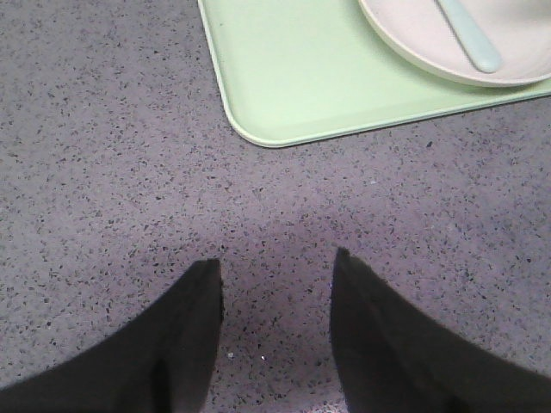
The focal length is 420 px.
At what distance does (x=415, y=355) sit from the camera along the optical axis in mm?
69

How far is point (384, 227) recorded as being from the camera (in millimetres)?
278

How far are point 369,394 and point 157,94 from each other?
26.7 centimetres

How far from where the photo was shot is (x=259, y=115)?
0.993 ft

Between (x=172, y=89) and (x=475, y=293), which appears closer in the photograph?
(x=475, y=293)

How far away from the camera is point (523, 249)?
280mm

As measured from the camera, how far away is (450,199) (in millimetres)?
290

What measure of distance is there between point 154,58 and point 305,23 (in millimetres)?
121

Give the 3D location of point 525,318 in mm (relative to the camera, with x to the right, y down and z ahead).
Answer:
(154, 81, 262)

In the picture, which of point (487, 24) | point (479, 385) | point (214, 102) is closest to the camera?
point (479, 385)

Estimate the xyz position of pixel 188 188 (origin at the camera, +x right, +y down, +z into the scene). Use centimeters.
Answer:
(-5.8, 0.1, 27.9)

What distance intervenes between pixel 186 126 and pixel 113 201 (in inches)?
2.81

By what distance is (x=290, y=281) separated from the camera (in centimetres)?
26.1

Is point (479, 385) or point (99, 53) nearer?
point (479, 385)

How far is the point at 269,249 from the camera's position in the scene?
26.7 cm

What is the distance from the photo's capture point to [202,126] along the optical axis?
29.7 cm

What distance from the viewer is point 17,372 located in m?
0.23

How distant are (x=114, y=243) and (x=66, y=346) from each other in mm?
61

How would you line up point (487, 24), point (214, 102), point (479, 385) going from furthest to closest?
point (487, 24)
point (214, 102)
point (479, 385)

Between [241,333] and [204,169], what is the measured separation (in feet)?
0.35

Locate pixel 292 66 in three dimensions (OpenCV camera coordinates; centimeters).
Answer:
(1.2, -9.2, 32.2)

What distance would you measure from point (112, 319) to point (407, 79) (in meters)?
0.26
